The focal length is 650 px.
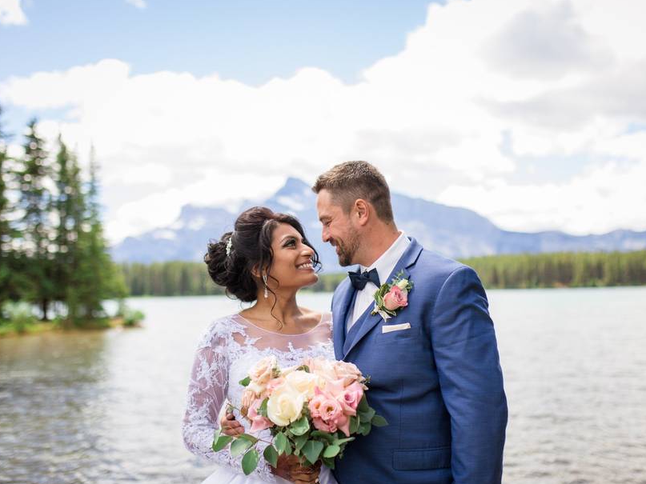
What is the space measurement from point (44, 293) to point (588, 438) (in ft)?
124

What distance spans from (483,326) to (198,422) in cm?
185

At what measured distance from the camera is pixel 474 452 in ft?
9.41

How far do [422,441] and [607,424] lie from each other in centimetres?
1317

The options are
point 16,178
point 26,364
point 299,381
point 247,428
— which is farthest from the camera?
point 16,178

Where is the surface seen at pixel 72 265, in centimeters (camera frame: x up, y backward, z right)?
(-154, -4402, -1657)

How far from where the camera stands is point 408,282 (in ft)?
10.3

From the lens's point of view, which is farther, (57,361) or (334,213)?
(57,361)

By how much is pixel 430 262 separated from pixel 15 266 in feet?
143

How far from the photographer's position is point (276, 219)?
430cm

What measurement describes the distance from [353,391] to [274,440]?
17.5 inches

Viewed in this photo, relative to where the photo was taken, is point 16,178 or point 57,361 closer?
point 57,361

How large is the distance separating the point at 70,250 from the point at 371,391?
44.4 meters

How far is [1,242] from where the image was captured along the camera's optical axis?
41473mm

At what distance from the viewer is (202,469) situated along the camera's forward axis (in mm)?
11169

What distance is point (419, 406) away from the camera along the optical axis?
3069 mm

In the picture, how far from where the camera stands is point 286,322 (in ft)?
14.2

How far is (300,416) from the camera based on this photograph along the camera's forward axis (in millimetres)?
2860

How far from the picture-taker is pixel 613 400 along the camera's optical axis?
686 inches

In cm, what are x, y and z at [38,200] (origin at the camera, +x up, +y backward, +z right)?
(268, -4290, -1835)

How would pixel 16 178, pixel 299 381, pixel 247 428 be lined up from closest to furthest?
pixel 299 381 → pixel 247 428 → pixel 16 178

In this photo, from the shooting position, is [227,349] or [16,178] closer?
[227,349]

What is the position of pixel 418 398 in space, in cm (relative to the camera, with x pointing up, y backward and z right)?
(-74, -308, 45)
